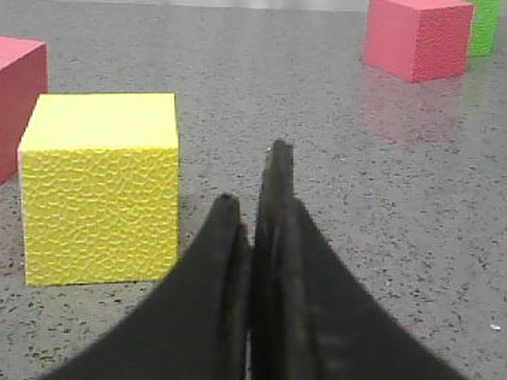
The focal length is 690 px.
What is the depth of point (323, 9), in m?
0.800
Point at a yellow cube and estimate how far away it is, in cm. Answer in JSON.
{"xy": [98, 155], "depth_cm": 26.5}
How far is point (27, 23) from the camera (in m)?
0.672
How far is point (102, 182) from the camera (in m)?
0.269
